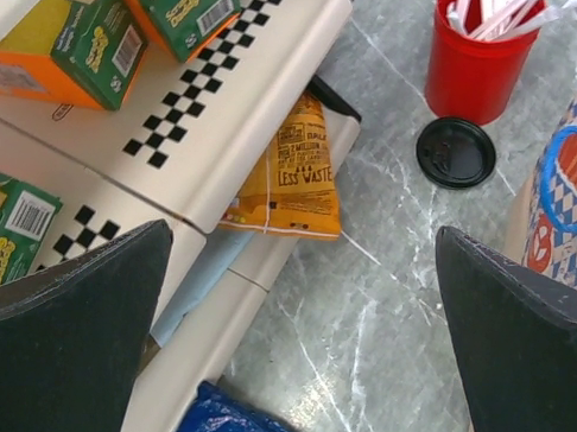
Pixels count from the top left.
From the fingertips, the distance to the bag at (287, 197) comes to 36 cm.
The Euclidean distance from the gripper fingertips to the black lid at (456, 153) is 44 cm.
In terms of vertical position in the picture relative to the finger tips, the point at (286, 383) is further down.
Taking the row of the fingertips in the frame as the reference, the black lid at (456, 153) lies above it.
